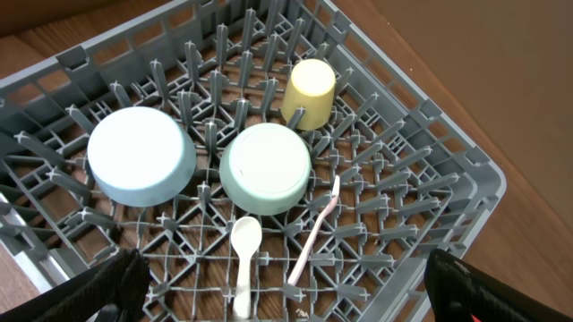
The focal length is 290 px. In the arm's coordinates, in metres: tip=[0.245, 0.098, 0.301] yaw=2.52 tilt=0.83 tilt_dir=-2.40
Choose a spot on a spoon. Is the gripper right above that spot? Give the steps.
Spoon: at (245, 259)
Going straight down, the gripper lands at: (232, 267)
Offset right in the picture ~ 0.014 m
Offset up in the picture ~ 0.009 m
Picture right, in the arm's axes = (cos(yaw), sin(yaw)) = (cos(2.52), sin(2.52)) = (-0.813, 0.582)
Picture up, in the arm's axes = (-sin(yaw), cos(yaw)) = (-0.582, -0.813)
Move = offset right * picture right + offset up * picture up = 0.014 * (-0.813, 0.582) + 0.009 * (-0.582, -0.813) = (-0.017, 0.001) m
Goal = tip + move = (0.245, 0.098) + (-0.017, 0.001) = (0.228, 0.099) m
Distance to move = sqrt((-0.017)**2 + 0.001**2) = 0.017 m
Lined up (within 0.02 m)? 0.017 < 0.02, so yes
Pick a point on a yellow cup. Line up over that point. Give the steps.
Yellow cup: at (310, 89)
Going straight down, the gripper lands at: (232, 267)
Offset right in the picture ~ 0.076 m
Offset up in the picture ~ 0.212 m
Picture right, in the arm's axes = (cos(yaw), sin(yaw)) = (cos(2.52), sin(2.52)) = (-0.813, 0.582)
Picture up, in the arm's axes = (-sin(yaw), cos(yaw)) = (-0.582, -0.813)
Move = offset right * picture right + offset up * picture up = 0.076 * (-0.813, 0.582) + 0.212 * (-0.582, -0.813) = (-0.185, -0.128) m
Goal = tip + move = (0.245, 0.098) + (-0.185, -0.128) = (0.060, -0.030) m
Distance to move = sqrt((-0.185)**2 + (-0.128)**2) = 0.225 m
Lined up before the move (within 0.02 m)? 0.225 >= 0.02, so no
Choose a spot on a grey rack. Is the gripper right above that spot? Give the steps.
Grey rack: at (448, 134)
Going straight down, the gripper lands at: (232, 267)
Offset right in the picture ~ 0.297 m
Offset up in the picture ~ 0.187 m
Picture right, in the arm's axes = (cos(yaw), sin(yaw)) = (cos(2.52), sin(2.52)) = (-0.813, 0.582)
Picture up, in the arm's axes = (-sin(yaw), cos(yaw)) = (-0.582, -0.813)
Move = offset right * picture right + offset up * picture up = 0.297 * (-0.813, 0.582) + 0.187 * (-0.582, -0.813) = (-0.350, 0.021) m
Goal = tip + move = (0.245, 0.098) + (-0.350, 0.021) = (-0.105, 0.119) m
Distance to move = sqrt((-0.350)**2 + 0.021**2) = 0.351 m
Lined up (within 0.02 m)? 0.351 >= 0.02, so no
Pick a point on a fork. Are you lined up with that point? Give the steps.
Fork: at (310, 243)
Going straight down, the gripper lands at: (232, 267)
Offset right in the picture ~ 0.095 m
Offset up in the picture ~ 0.029 m
Picture right, in the arm's axes = (cos(yaw), sin(yaw)) = (cos(2.52), sin(2.52)) = (-0.813, 0.582)
Picture up, in the arm's axes = (-sin(yaw), cos(yaw)) = (-0.582, -0.813)
Move = offset right * picture right + offset up * picture up = 0.095 * (-0.813, 0.582) + 0.029 * (-0.582, -0.813) = (-0.094, 0.032) m
Goal = tip + move = (0.245, 0.098) + (-0.094, 0.032) = (0.151, 0.130) m
Distance to move = sqrt((-0.094)**2 + 0.032**2) = 0.099 m
Lined up (within 0.02 m)? 0.099 >= 0.02, so no
